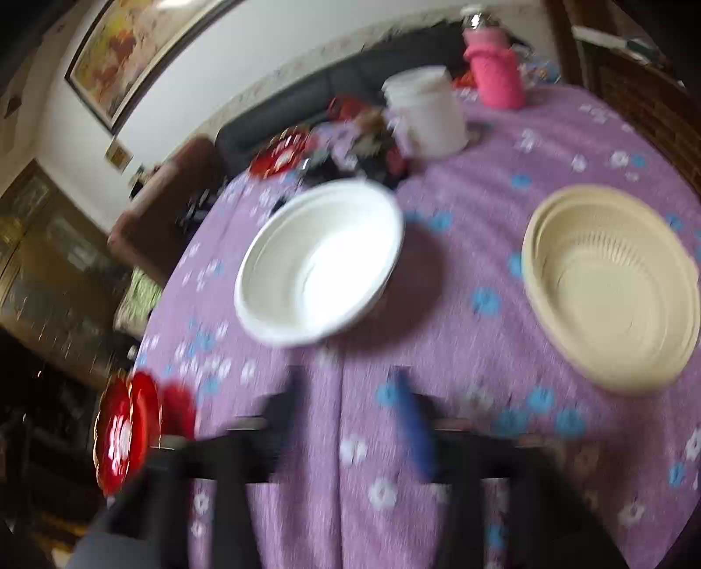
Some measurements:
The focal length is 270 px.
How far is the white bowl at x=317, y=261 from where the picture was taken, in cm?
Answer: 25.4cm
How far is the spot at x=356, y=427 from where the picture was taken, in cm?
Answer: 17.4cm
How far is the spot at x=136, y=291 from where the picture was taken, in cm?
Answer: 145.0cm
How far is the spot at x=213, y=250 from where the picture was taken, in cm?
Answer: 44.2cm
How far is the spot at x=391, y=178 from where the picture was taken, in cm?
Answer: 28.4cm
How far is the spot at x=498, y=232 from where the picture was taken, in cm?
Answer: 19.6cm
